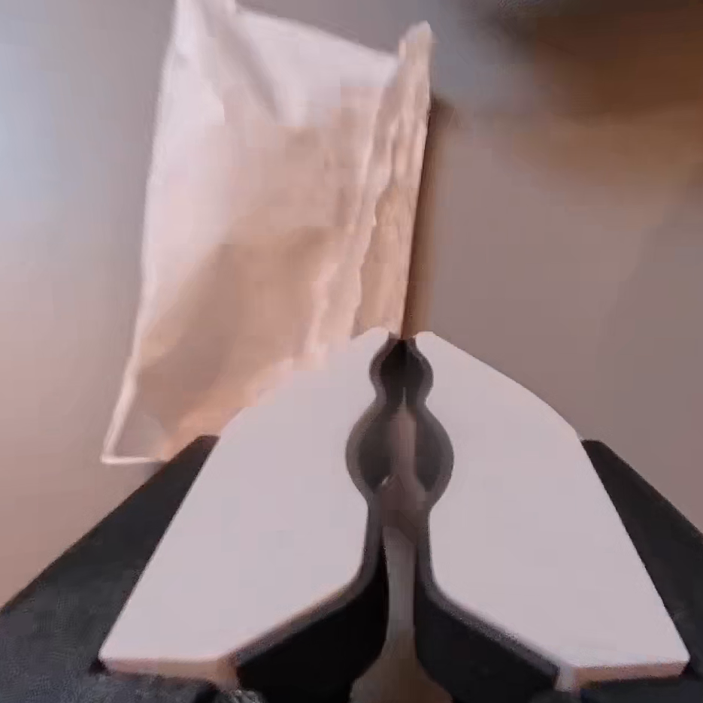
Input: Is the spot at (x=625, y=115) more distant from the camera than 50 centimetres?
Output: no
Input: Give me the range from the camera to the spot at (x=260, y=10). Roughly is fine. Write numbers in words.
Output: twenty-one centimetres
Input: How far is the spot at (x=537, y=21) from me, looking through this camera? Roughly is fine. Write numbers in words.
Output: twenty-three centimetres
